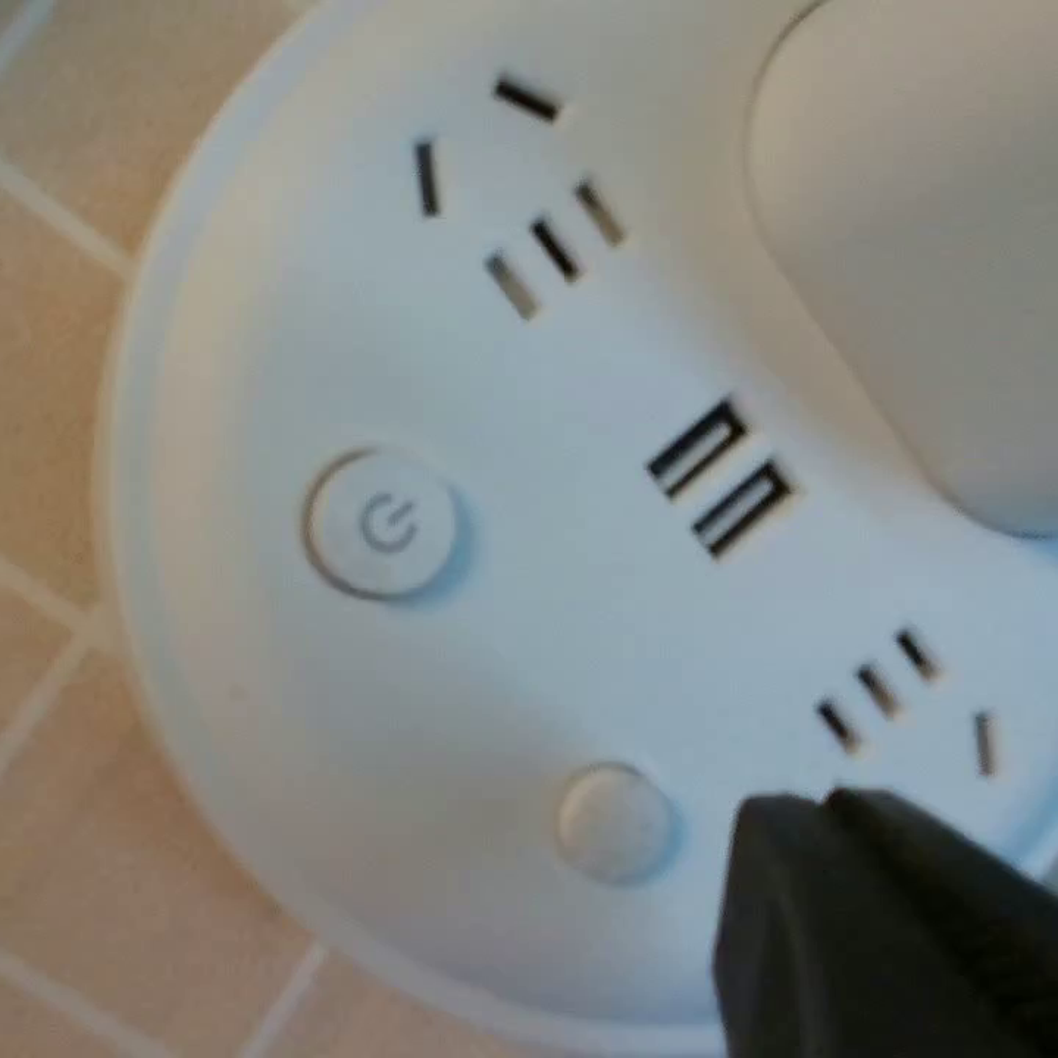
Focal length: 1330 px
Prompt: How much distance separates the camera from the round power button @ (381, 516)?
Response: It's roughly 13.5 cm from the lens.

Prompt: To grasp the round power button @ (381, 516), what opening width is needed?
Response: Looks like 1.6 cm.

